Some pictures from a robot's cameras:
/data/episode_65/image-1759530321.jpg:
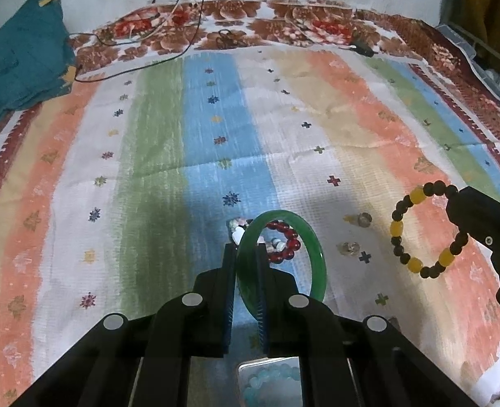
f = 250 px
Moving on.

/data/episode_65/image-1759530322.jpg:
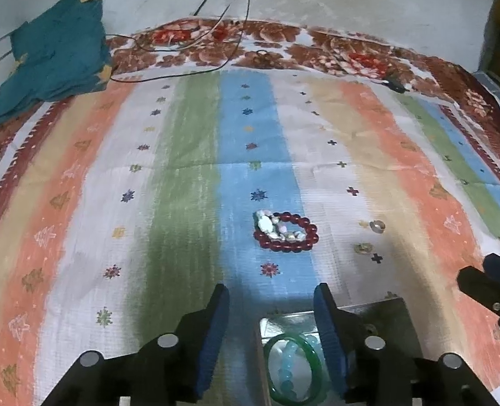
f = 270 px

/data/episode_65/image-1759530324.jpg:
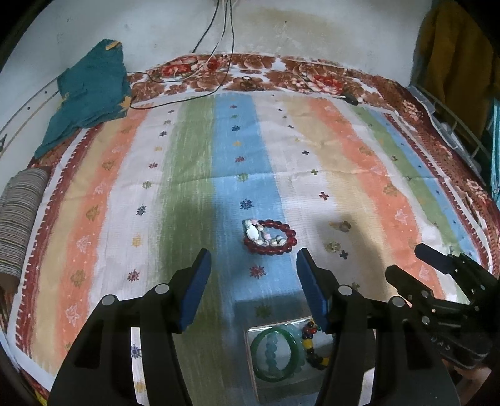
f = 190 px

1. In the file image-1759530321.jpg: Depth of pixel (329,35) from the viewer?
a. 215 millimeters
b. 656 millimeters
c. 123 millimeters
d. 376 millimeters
b. 656 millimeters
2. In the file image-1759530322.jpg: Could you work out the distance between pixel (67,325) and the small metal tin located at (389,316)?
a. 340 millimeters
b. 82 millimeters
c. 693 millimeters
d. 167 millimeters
a. 340 millimeters
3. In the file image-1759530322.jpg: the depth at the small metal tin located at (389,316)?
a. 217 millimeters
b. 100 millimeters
a. 217 millimeters
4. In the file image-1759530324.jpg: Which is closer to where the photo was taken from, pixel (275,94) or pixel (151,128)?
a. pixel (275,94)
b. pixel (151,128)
b. pixel (151,128)
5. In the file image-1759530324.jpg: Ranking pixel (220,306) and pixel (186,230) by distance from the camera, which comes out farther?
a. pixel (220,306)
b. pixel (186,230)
b. pixel (186,230)
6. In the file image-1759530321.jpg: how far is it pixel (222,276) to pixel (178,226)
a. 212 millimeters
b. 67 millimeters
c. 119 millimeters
a. 212 millimeters
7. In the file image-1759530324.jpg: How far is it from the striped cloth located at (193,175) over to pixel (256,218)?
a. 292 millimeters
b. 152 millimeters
b. 152 millimeters
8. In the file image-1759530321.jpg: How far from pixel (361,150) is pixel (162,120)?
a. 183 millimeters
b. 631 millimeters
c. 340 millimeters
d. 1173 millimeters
c. 340 millimeters
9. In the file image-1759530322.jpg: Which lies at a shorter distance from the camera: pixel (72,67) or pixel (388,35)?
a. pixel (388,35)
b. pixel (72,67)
b. pixel (72,67)
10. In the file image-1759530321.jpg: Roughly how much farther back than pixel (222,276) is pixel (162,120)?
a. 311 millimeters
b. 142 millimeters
a. 311 millimeters
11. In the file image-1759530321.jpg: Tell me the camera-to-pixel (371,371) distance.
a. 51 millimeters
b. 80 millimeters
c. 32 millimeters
a. 51 millimeters
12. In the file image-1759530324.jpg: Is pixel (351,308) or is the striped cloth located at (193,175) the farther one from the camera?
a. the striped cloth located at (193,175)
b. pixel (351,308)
a. the striped cloth located at (193,175)
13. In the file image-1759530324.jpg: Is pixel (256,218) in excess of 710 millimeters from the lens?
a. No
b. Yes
a. No
